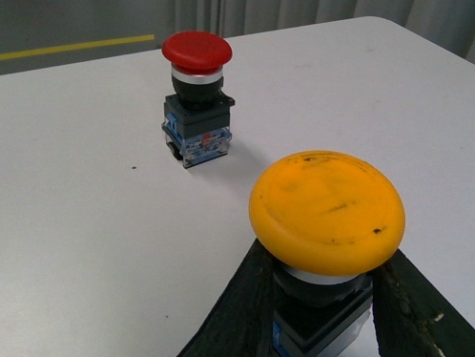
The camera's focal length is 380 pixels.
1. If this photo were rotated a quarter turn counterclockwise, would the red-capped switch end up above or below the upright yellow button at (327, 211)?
below
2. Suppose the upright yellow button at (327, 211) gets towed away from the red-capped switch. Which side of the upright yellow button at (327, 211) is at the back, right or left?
left
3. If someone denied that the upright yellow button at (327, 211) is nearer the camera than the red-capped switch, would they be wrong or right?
wrong
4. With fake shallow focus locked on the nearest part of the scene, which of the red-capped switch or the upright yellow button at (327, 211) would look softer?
the red-capped switch
